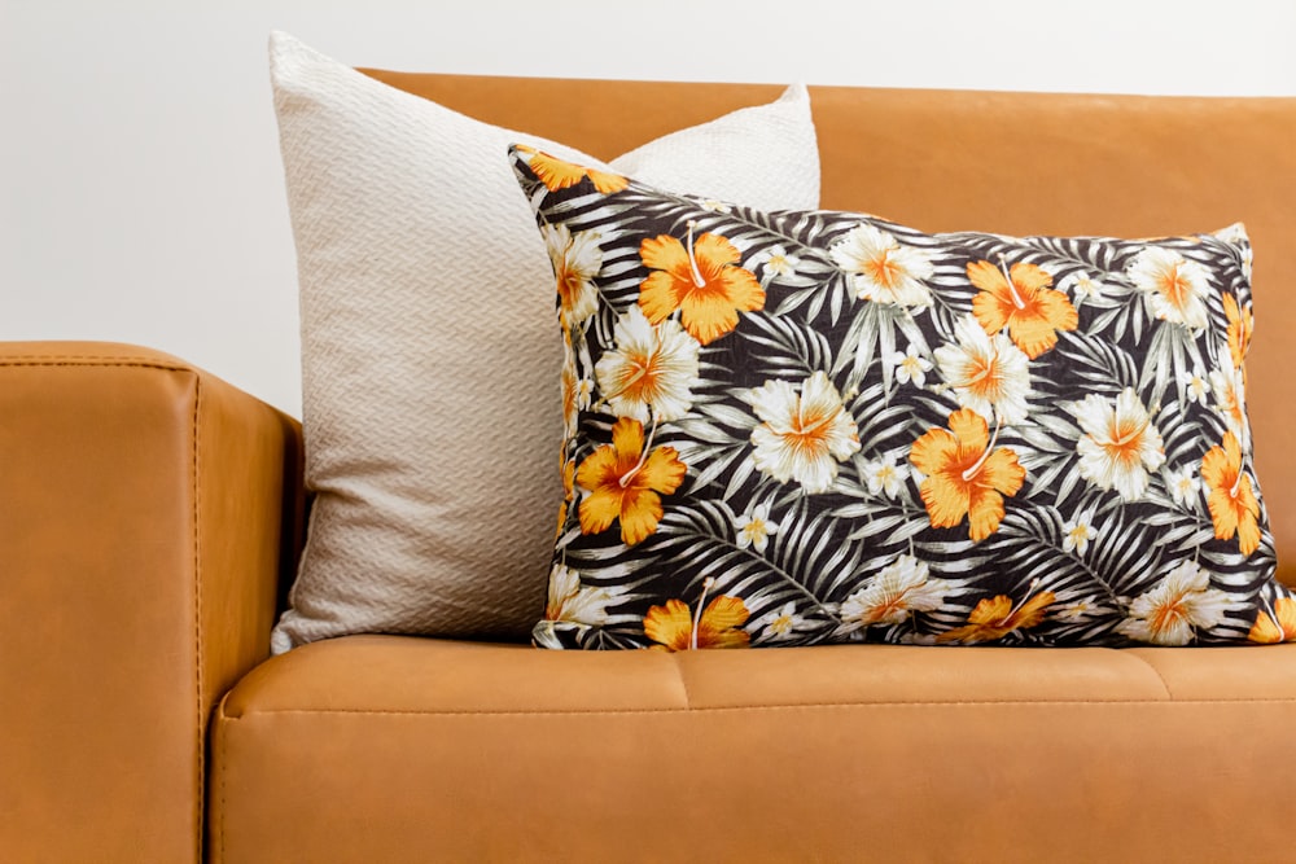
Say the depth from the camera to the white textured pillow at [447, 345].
4.8 feet.
